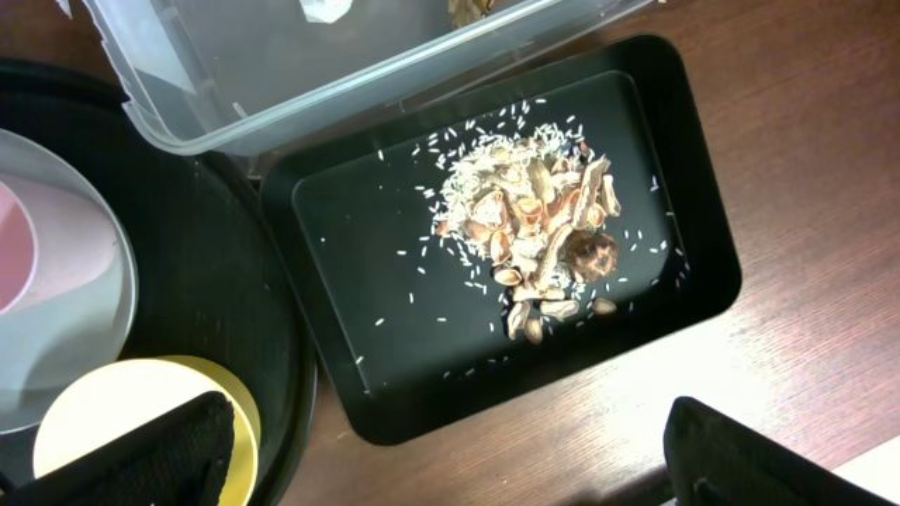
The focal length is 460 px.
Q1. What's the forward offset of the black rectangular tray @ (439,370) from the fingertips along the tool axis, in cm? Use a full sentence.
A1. The gripper's remaining advance to be level with the black rectangular tray @ (439,370) is 18.5 centimetres.

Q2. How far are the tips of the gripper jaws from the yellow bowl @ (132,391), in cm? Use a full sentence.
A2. From the end effector fingertips to the yellow bowl @ (132,391) it is 24.6 centimetres.

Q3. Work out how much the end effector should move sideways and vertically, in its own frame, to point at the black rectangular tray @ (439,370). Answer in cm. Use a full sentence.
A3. The sideways and vertical offset from the gripper's axis to the black rectangular tray @ (439,370) is 0.6 centimetres to the left and 13.7 centimetres down.

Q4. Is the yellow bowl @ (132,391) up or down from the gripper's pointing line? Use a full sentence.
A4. For pointing at the yellow bowl @ (132,391), the required vertical shift in the gripper's frame is down.

